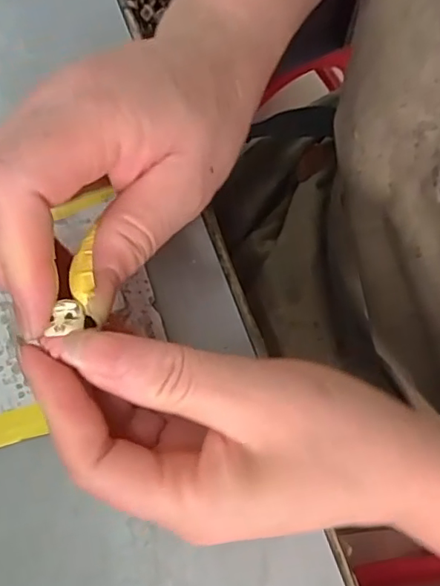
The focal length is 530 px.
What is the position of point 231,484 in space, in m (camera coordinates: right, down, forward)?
(0.003, 0.059, 0.156)

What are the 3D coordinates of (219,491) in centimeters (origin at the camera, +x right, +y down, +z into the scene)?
(0.0, 6.1, 15.5)

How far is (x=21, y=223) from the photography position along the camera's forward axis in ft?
0.502

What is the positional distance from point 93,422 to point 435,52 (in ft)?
0.599

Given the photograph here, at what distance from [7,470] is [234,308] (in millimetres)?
124

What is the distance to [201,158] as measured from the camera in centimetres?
19.2

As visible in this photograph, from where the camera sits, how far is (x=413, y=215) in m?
0.254

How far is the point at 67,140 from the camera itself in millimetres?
158

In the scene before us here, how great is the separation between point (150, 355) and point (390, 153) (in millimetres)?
154

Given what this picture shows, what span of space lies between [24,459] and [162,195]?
12.7 centimetres

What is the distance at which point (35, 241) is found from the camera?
15.6cm

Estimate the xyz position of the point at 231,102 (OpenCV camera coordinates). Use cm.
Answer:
(0.3, -6.5, 20.5)

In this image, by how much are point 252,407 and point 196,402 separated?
17 mm

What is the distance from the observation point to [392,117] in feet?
0.815

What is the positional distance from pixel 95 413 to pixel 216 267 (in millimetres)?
111

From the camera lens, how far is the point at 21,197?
5.97 inches

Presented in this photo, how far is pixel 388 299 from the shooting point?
28.4 cm

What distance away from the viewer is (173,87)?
181mm
